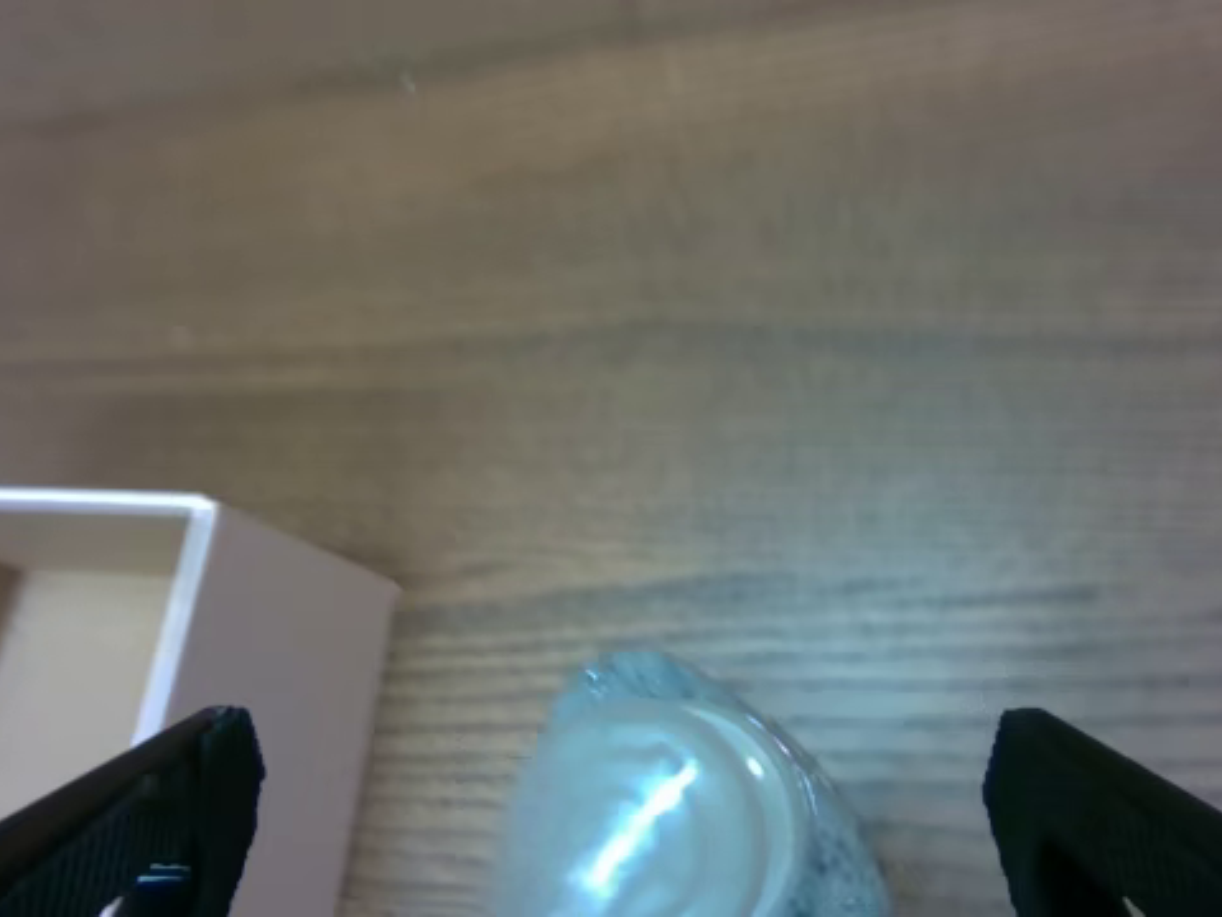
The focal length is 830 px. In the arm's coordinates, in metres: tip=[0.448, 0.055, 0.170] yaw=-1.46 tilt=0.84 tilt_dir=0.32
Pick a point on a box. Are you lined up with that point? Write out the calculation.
Box: pixel (39, 620)
Spot straight below the gripper: (746, 781)
Gap right in the image ~ -0.296 m
Gap up in the image ~ 0.063 m
Image right, in the arm's axes = (cos(yaw), sin(yaw)) = (cos(-1.46), sin(-1.46)) = (0.111, -0.994)
Image up, in the arm's axes = (-sin(yaw), cos(yaw)) = (0.994, 0.111)
Move = gap right * image right + gap up * image up = -0.296 * (0.111, -0.994) + 0.063 * (0.994, 0.111) = (0.030, 0.301) m
New position = tip + move = (0.448, 0.055) + (0.030, 0.301) = (0.478, 0.356) m
Length of the move = sqrt(0.030**2 + 0.301**2) = 0.302 m
Lined up (within 0.02 m)? 0.302 >= 0.02, so no
